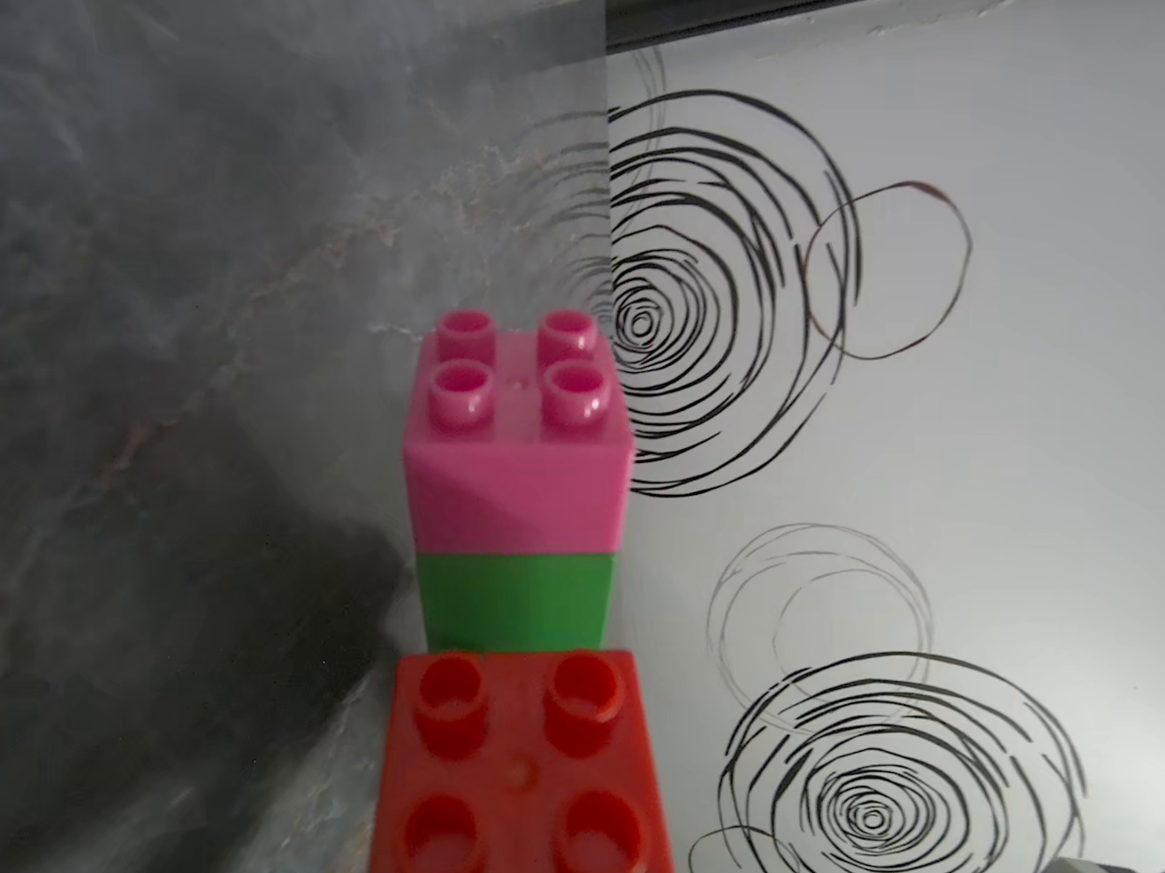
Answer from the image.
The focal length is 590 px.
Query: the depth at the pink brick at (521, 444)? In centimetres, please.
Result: 8
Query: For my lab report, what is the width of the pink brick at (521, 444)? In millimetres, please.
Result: 30
